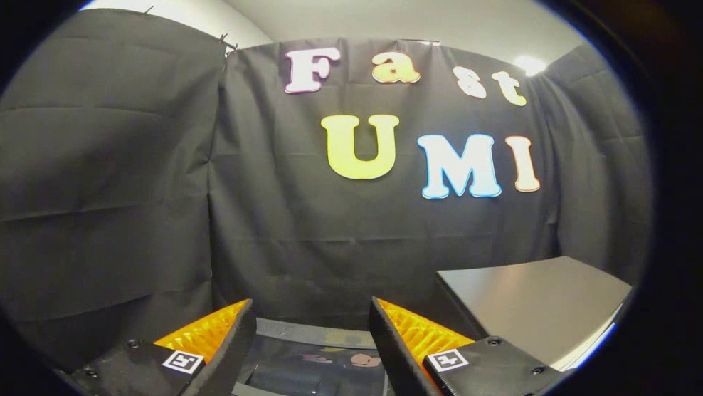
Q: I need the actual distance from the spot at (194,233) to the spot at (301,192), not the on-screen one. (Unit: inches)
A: 18.4 inches.
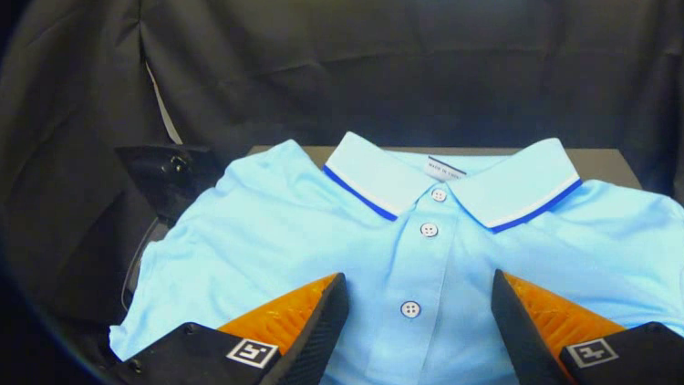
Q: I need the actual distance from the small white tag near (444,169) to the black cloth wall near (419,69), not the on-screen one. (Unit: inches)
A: 24.5 inches.
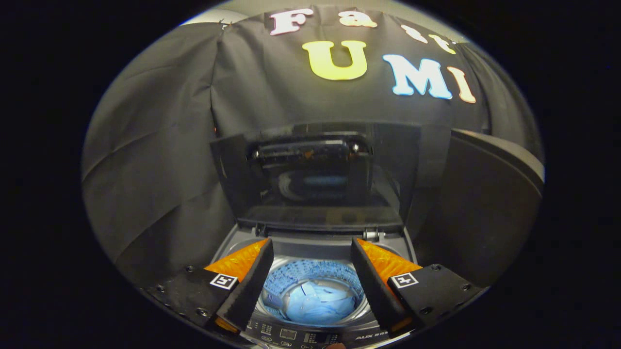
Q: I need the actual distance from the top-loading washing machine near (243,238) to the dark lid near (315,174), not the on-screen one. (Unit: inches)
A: 8.5 inches.
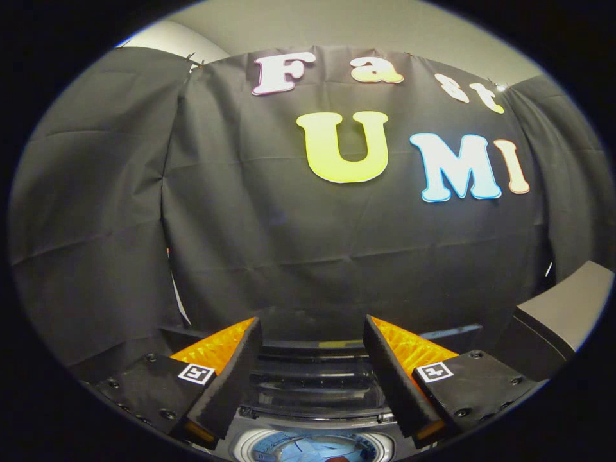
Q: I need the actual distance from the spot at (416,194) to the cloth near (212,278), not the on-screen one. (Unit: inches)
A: 30.0 inches.
